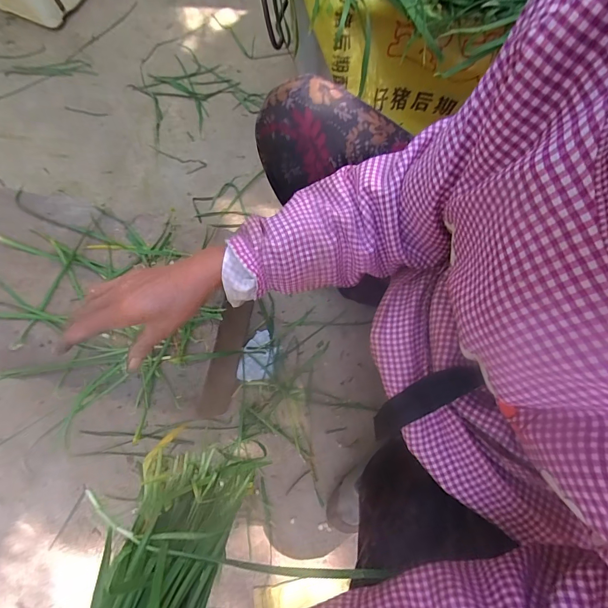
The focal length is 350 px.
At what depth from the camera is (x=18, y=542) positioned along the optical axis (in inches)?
26.04

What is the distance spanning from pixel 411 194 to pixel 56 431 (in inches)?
31.16

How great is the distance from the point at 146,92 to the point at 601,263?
1.069 meters

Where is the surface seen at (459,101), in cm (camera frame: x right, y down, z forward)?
(27.3, -35.4, 61.5)

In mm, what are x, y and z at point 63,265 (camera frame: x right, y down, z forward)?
(-379, -60, 555)

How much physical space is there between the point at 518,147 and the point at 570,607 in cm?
28.6

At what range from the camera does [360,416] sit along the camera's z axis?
696 mm

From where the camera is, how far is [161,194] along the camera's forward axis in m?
0.831

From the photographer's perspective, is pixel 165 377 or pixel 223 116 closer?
pixel 165 377

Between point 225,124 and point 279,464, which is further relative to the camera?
point 225,124

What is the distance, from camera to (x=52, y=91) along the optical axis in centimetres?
90.9

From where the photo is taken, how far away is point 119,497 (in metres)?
0.685

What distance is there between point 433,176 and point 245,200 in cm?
60.7

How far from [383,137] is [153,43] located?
89.1 cm

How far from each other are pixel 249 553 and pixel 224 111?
0.992m

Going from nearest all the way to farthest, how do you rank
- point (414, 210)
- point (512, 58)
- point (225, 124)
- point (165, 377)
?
point (512, 58)
point (414, 210)
point (165, 377)
point (225, 124)

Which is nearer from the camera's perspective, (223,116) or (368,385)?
(368,385)

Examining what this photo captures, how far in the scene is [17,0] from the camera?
0.853 meters

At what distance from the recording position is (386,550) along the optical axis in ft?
1.114

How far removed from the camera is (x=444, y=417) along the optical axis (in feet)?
1.135

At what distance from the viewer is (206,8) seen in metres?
0.950

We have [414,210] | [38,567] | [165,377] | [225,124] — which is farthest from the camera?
[225,124]

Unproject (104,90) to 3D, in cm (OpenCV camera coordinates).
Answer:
(-51.2, -55.0, 90.5)
